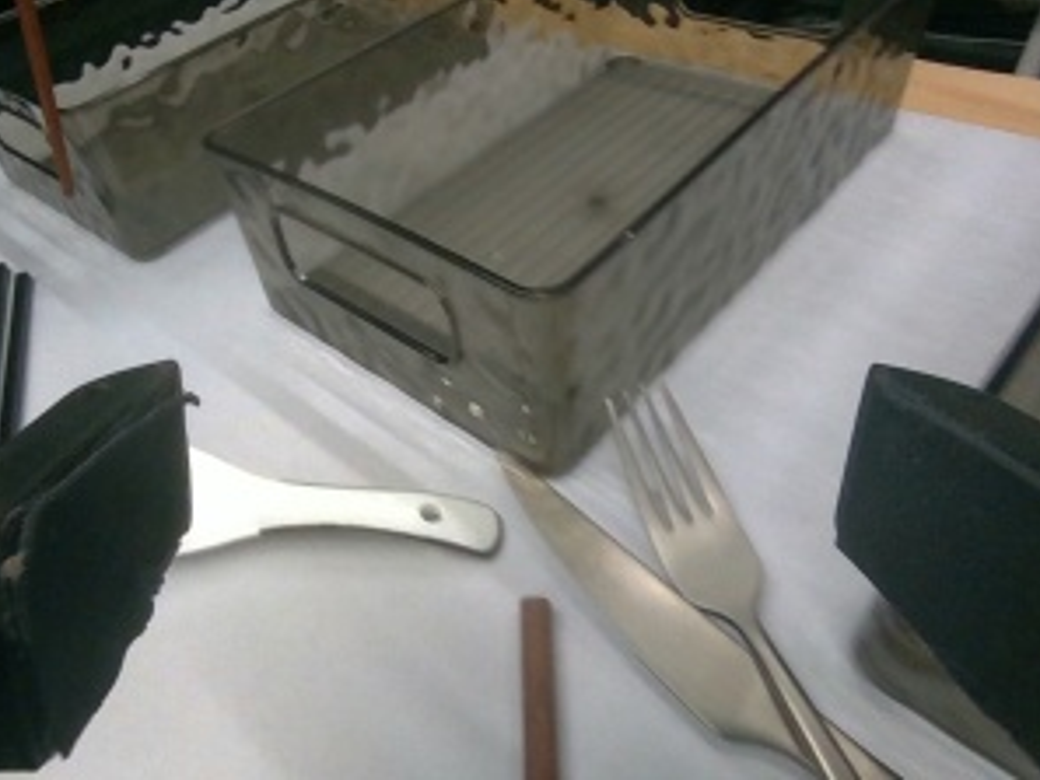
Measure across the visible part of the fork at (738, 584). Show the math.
Physical size ≈ 2.0 cm
Edges: (697, 606), (762, 572)
Size in the image = √((762 - 697)² + (606 - 572)²) = 73 px
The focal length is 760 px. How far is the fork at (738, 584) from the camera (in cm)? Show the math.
Depth = focal length × physical size / size in the image = 760 × 2.0 / 73 = 20.8 cm
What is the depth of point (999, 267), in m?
0.27
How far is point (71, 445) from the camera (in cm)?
7.0
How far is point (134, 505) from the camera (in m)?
0.08
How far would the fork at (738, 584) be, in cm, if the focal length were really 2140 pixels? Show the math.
Depth = focal length × physical size / size in the image = 2140 × 2.0 / 73 = 58.6 cm
